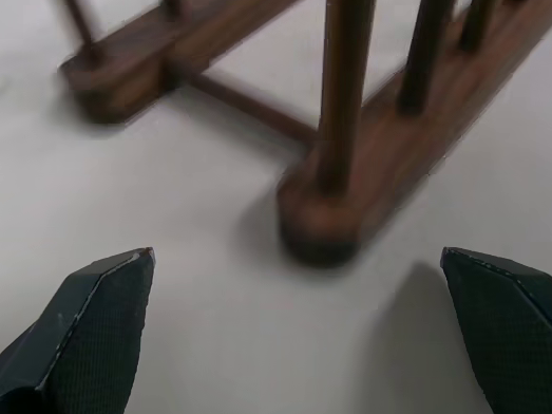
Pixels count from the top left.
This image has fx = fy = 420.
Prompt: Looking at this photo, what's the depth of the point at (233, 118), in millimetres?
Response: 149 millimetres.

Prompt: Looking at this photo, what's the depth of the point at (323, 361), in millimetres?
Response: 92 millimetres.

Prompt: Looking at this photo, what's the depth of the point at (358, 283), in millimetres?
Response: 105 millimetres.

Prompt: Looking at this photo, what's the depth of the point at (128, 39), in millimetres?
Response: 160 millimetres.

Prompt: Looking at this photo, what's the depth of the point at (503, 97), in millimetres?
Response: 149 millimetres.

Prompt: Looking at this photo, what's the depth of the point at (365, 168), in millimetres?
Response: 112 millimetres.

